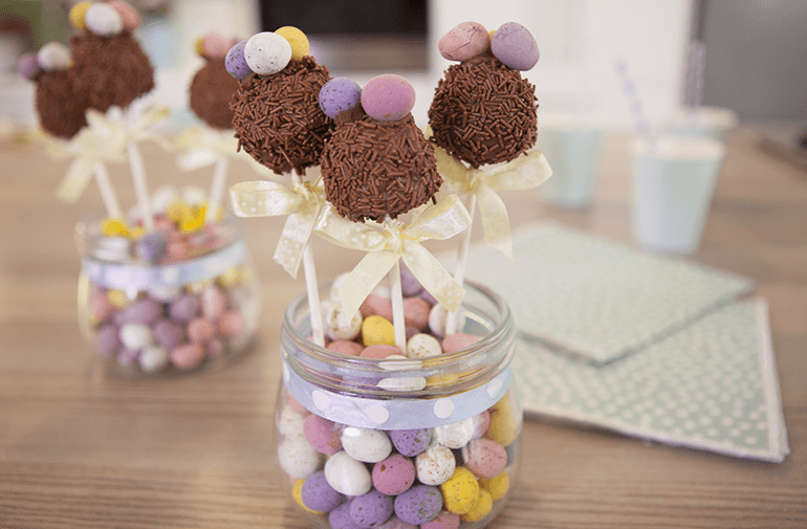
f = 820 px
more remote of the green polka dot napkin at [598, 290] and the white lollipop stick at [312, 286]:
The green polka dot napkin
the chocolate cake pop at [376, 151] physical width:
4.3 cm
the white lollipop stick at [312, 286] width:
0.4 cm
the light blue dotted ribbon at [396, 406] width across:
1.0 cm
